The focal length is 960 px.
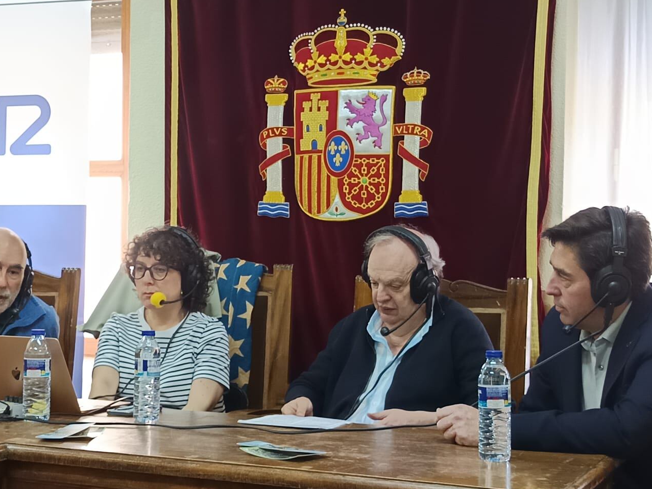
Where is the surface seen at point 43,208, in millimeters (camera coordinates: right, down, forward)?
(-1121, -145, 3769)

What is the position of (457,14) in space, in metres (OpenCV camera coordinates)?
(0.44, -0.77, 3.25)

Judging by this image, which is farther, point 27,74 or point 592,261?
point 27,74

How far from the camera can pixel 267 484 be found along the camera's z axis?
5.44ft

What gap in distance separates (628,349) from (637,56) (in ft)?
4.85

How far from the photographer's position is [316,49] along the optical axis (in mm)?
3456

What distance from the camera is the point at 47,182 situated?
3.77 m

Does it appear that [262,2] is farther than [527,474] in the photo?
Yes

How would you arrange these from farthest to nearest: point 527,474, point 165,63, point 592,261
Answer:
point 165,63
point 592,261
point 527,474

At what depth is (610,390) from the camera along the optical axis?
76.3 inches

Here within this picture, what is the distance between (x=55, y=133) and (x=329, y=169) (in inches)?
44.8

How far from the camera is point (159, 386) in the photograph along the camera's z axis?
261 centimetres

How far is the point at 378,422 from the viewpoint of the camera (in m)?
2.23

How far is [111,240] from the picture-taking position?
4102mm

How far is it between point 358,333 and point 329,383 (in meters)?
0.16

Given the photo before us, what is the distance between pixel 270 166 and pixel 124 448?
181cm

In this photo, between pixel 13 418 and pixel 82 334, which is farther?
pixel 82 334

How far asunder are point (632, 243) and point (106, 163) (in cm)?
267

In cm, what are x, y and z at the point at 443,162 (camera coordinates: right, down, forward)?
(40, -28, 328)

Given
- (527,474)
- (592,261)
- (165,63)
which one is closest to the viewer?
(527,474)

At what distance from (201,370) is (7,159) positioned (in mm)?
1668

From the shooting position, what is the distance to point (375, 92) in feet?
11.1

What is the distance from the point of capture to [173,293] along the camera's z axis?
276cm
